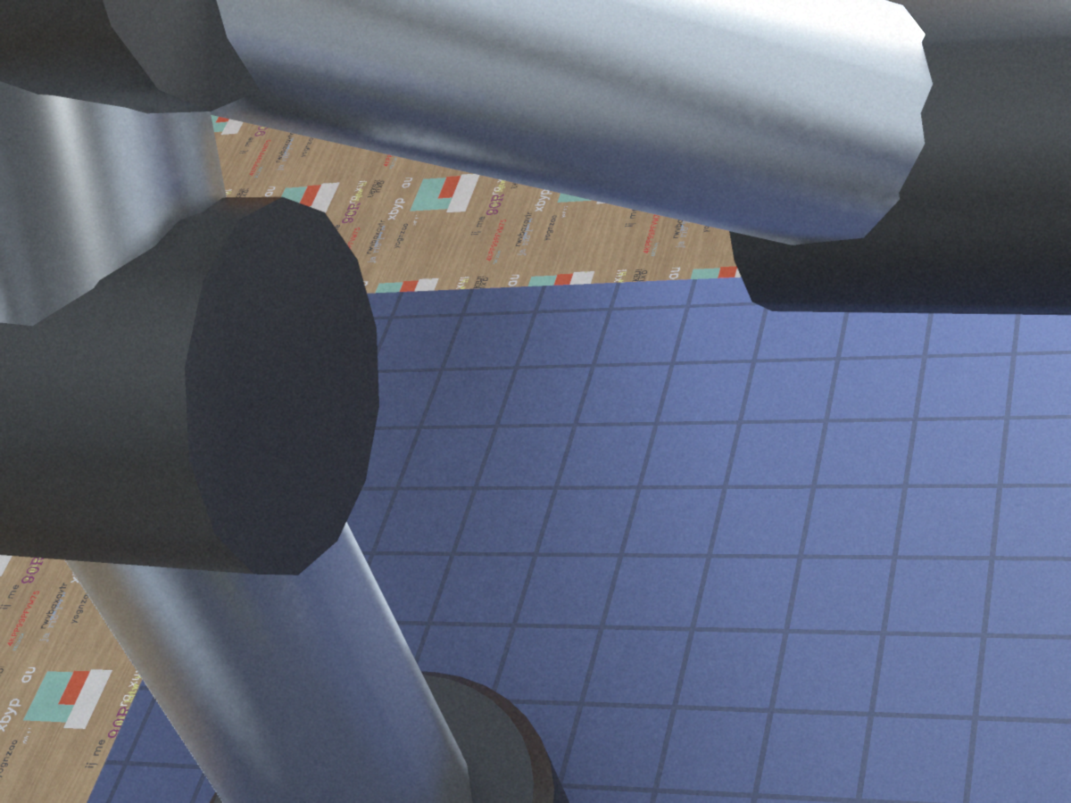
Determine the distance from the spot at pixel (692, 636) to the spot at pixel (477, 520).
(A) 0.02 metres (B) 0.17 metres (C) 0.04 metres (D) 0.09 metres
(D) 0.09 metres
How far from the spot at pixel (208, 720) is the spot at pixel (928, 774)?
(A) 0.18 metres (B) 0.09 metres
(A) 0.18 metres
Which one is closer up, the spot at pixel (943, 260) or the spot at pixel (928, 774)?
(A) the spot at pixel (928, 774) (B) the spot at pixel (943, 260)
(B) the spot at pixel (943, 260)
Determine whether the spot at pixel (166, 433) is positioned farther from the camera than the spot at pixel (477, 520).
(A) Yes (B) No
(B) No
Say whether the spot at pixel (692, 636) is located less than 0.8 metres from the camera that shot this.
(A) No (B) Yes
(B) Yes
